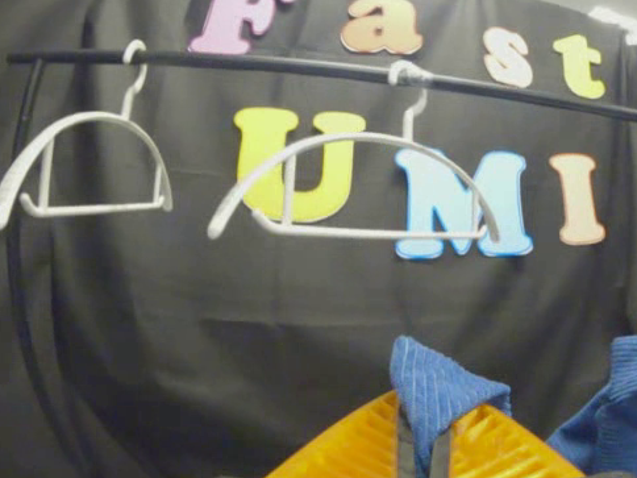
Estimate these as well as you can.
From where this photo was taken, how far away is the surface at column 150, row 95 in m? Leave out the unit.
Answer: 1.029
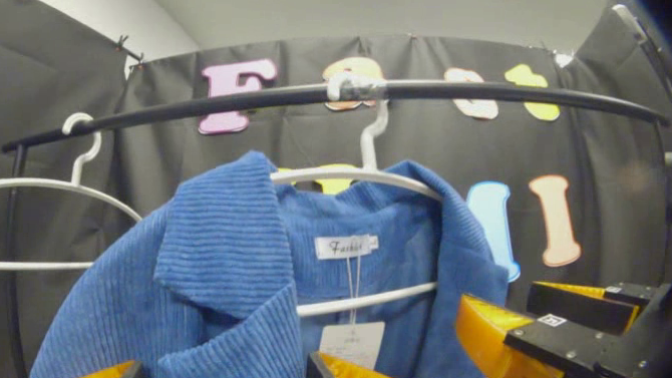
From where this photo was taken, how far away is the surface at column 324, row 71 in m? Leave out the unit.
Answer: 1.072
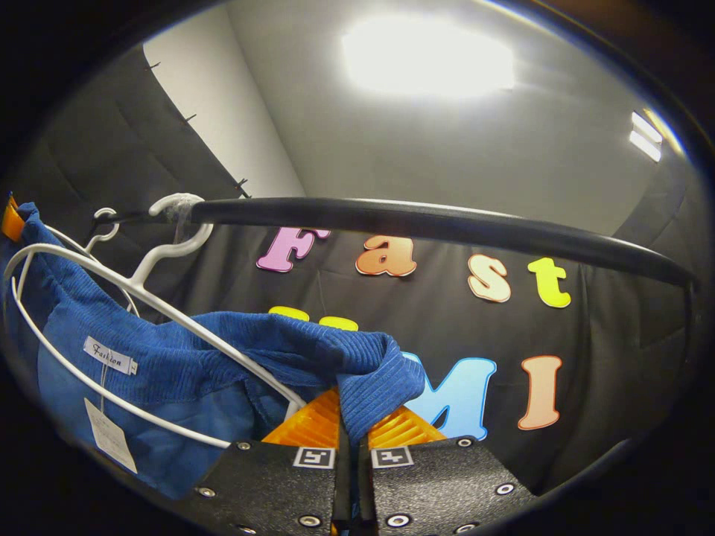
From where this photo was taken, how far away is the surface at column 226, row 182 in m? Leave out the unit.
Answer: 1.122
